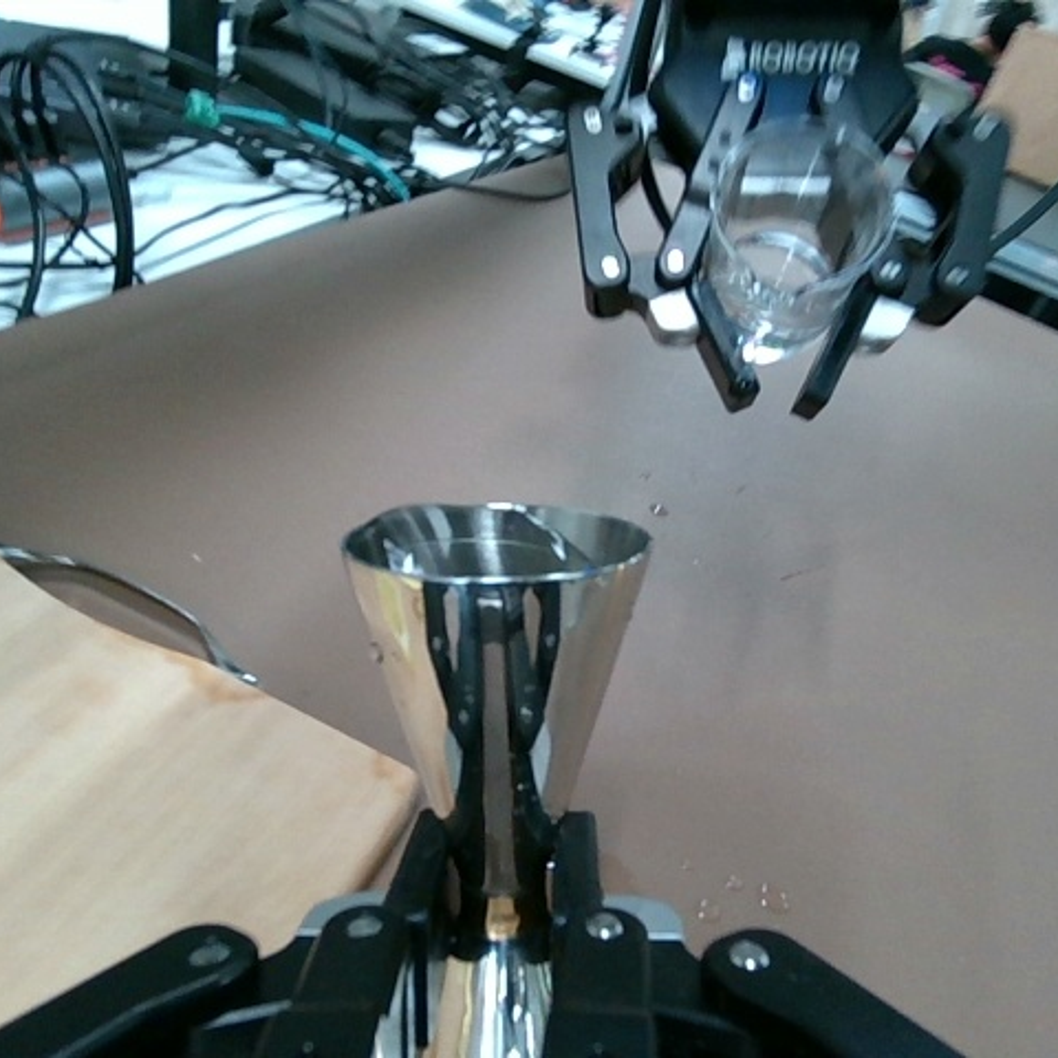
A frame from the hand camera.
Work out how far the jigger at 494,605 is from the camera's viewpoint. Give it in centimeters. Use a full sentence.
The estimated depth of the jigger at 494,605 from the camera is 10.7 centimetres.
How much is the width of the cup at 803,197 in centimeters? Use a full sentence.
The cup at 803,197 is roughly 5.1 centimetres across.
